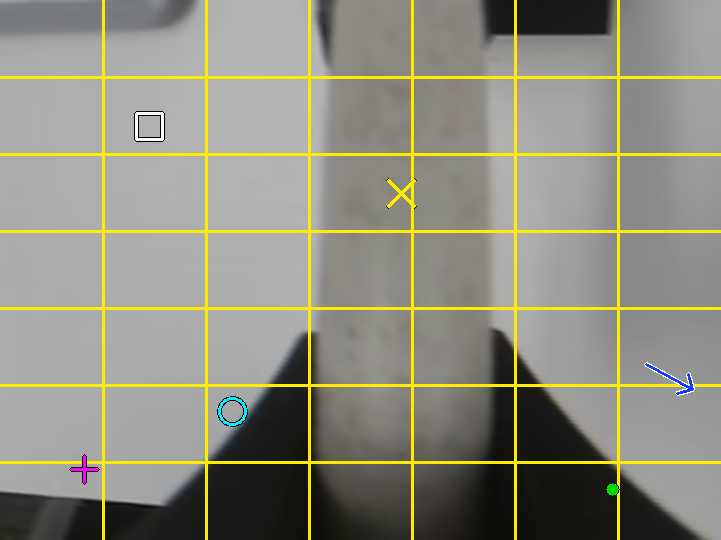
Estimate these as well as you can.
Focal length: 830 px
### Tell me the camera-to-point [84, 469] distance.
0.299 m

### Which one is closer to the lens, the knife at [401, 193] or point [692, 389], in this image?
The knife at [401, 193]

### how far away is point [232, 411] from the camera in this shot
0.280 m

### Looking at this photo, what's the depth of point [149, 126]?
0.249 m

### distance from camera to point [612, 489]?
0.079 m

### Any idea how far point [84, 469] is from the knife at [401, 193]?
0.250 m

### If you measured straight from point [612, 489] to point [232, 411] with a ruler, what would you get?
0.212 m

